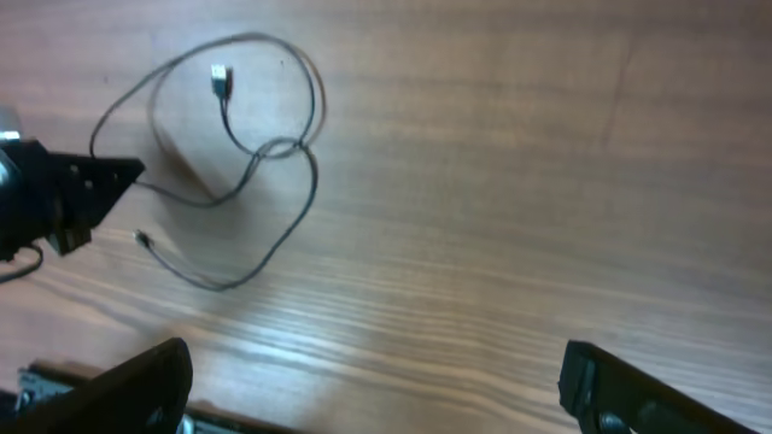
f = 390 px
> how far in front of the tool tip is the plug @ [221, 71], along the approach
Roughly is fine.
37 centimeters.
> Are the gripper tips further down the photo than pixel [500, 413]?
No.
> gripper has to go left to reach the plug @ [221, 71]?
Yes.
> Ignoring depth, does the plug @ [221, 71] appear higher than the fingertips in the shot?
Yes.
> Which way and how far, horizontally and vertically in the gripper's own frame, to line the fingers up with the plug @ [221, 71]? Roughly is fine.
18 centimeters to the left, then 4 centimeters up.
